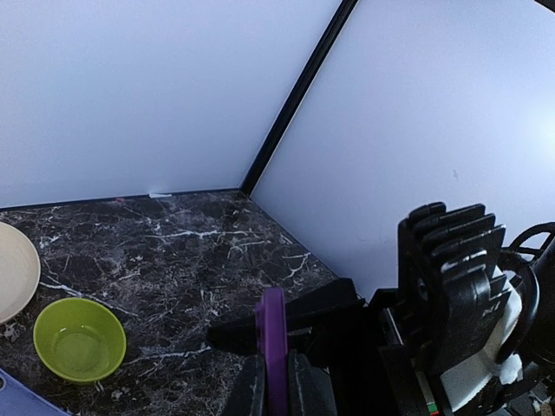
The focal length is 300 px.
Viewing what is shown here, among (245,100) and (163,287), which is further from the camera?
(245,100)

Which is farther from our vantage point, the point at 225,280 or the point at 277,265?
the point at 277,265

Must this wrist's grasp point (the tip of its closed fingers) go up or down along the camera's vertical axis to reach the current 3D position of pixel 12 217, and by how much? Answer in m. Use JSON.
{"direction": "up", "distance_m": 0.039}

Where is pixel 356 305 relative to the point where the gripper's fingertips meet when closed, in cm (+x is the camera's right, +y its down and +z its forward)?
(4.7, 0.0, 6.6)

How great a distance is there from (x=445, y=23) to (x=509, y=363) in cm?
81.6

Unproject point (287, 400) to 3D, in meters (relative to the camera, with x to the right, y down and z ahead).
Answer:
(0.005, 0.055, 0.073)

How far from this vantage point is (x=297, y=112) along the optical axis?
88.0 cm

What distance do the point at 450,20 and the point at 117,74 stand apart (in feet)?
2.629

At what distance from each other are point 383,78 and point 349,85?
104 millimetres

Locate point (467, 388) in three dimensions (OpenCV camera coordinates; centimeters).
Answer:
(9.6, 8.7, 10.4)

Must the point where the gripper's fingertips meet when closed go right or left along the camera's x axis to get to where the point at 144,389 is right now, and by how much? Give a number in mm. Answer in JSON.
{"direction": "left", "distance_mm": 160}

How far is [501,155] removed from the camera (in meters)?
0.557

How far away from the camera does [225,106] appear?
2.307ft

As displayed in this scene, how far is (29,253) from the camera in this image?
1.108 feet

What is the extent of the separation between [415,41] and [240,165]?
0.630 m

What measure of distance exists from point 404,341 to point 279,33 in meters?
0.739

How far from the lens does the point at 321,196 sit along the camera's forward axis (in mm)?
856

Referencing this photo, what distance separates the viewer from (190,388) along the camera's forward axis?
33.6cm

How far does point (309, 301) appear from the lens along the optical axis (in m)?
0.156

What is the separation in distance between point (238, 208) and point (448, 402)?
0.744 metres

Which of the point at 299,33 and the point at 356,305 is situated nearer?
the point at 356,305

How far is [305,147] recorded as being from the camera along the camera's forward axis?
873mm

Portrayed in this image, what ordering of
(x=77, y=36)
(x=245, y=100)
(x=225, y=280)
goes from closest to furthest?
1. (x=77, y=36)
2. (x=225, y=280)
3. (x=245, y=100)

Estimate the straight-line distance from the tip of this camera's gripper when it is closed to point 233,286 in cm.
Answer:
47.4

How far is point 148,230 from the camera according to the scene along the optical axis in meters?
0.562

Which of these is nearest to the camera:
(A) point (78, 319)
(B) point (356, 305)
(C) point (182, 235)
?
(B) point (356, 305)

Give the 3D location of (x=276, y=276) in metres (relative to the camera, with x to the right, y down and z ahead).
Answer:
(0.013, 0.146, 0.643)
